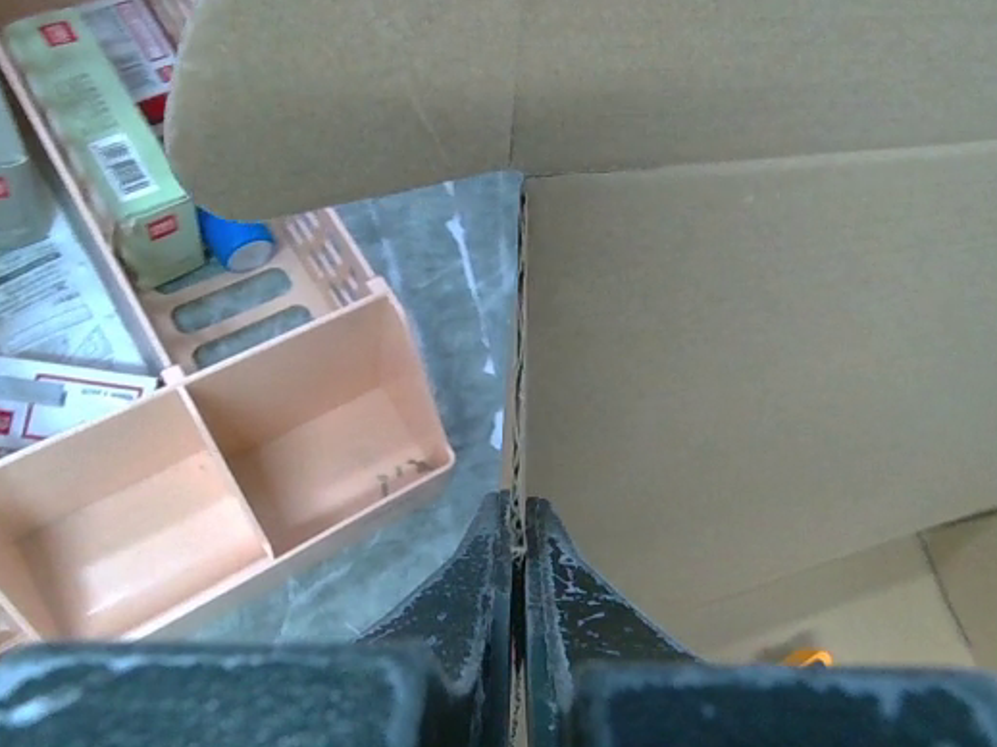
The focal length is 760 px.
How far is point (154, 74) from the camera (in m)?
0.377
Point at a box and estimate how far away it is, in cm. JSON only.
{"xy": [95, 116], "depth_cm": 31.8}
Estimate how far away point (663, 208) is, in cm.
14.4
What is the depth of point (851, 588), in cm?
37.1
